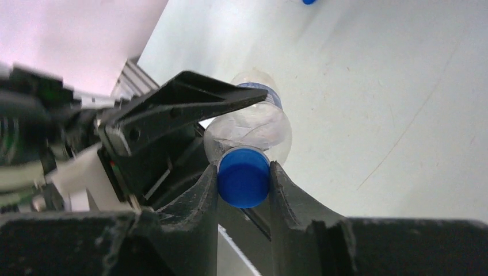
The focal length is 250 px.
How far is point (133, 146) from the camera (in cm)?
15.5
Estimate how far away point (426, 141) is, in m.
0.33
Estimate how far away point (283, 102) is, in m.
0.45
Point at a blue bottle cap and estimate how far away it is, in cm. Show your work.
Pixel: (244, 177)
Edge pixels: (243, 146), (243, 208)
Size in the image = 208 − 146 = 62 px
True size ≈ 3.3 cm
Distance = focal length × true size / size in the image = 250 × 3.3 / 62 = 13.3 cm
